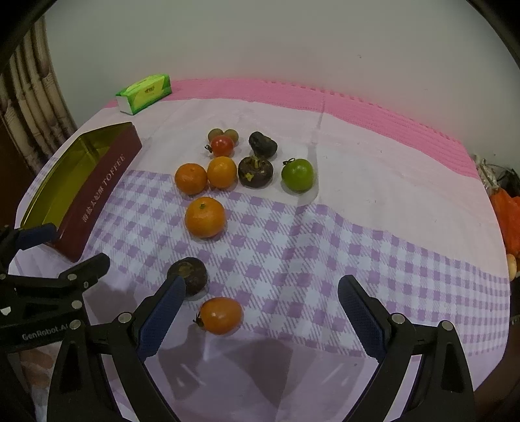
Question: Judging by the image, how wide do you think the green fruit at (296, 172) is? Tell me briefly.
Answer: 36 millimeters, roughly.

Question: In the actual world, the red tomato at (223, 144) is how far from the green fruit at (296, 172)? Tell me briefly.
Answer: Looks like 107 millimeters.

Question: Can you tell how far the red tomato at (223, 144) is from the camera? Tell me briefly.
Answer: It's roughly 247 millimeters from the lens.

